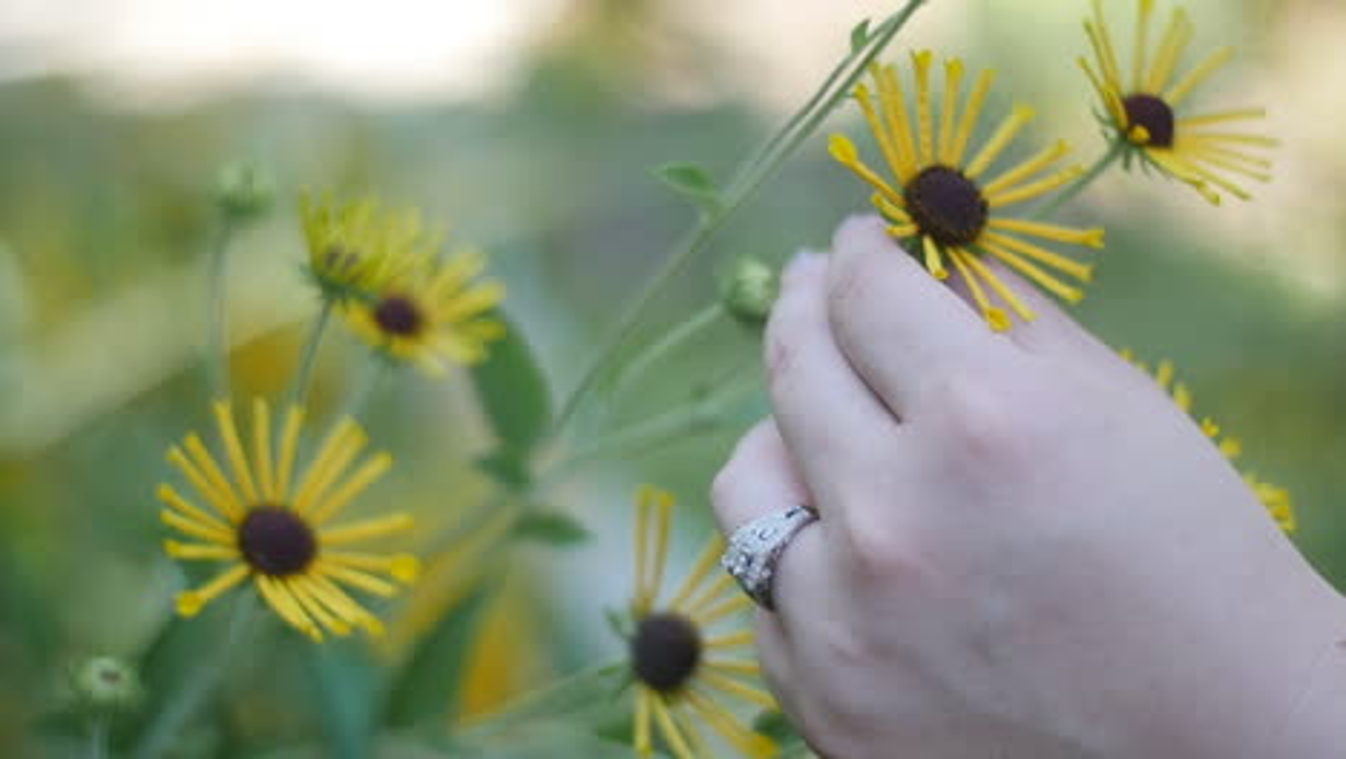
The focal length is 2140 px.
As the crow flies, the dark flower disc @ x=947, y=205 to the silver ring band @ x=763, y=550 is 72 millimetres.
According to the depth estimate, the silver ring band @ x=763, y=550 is 374 millimetres from the camera.
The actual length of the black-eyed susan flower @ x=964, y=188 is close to 55 millimetres.
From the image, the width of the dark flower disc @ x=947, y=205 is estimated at 16 millimetres.
